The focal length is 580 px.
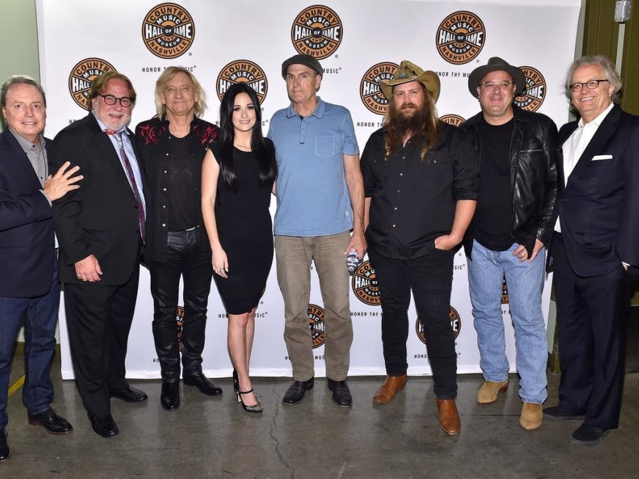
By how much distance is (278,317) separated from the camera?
164 inches

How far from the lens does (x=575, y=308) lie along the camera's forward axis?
339cm

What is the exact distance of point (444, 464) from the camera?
3042 mm

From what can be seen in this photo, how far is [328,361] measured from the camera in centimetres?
381

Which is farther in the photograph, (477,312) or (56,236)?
(477,312)

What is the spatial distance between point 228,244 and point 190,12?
64.2 inches

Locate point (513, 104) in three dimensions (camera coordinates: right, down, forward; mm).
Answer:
(1207, -839, 3624)

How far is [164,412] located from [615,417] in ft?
8.71

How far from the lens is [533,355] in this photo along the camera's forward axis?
349cm

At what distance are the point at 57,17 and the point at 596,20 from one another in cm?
354

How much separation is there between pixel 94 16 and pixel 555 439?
3.83m

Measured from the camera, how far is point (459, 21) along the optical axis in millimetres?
3949

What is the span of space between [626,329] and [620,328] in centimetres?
5

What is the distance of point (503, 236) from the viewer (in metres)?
3.41

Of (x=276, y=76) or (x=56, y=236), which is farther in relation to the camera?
(x=276, y=76)

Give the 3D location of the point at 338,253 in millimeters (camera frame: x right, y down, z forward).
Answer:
(114, 85, 3587)

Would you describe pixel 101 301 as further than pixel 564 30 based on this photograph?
No

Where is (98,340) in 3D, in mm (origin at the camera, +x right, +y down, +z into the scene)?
(-1224, 561, 3204)

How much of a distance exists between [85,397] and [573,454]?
2.71m

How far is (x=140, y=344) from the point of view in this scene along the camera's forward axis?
4116 millimetres

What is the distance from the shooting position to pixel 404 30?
12.9ft
